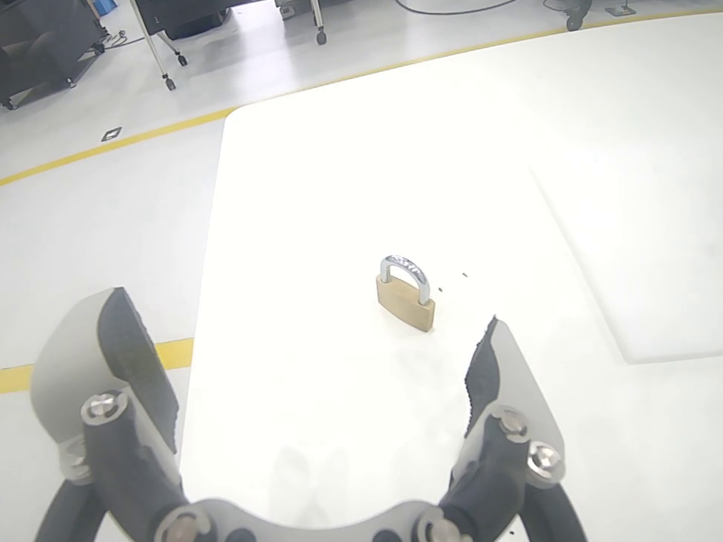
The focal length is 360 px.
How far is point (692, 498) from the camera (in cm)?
17.6
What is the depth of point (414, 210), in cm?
32.5
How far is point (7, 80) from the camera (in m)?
3.245
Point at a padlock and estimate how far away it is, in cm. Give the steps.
Position in the image: (399, 297)
Opposite edges: (380, 272), (434, 310)
Apparent size = sqrt((434 - 380)^2 + (310 - 272)^2) = 66 px
Physical size: about 4.6 cm
Depth = focal length * physical size / apparent size = 360 * 4.6 / 66 = 25.1 cm
